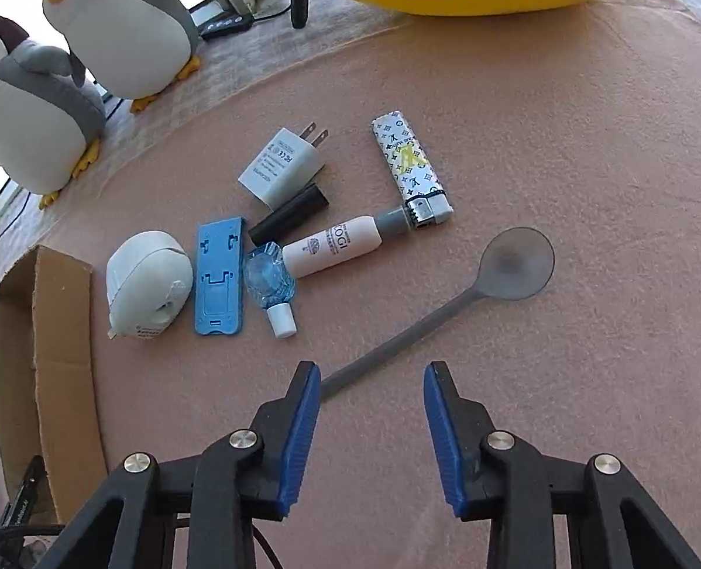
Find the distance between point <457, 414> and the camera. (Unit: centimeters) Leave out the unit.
9
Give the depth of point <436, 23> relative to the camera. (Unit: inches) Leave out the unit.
9
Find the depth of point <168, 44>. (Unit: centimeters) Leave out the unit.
28
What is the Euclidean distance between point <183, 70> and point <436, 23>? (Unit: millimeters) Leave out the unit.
268
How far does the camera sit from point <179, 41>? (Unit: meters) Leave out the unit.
0.28
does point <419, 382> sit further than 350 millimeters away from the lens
No
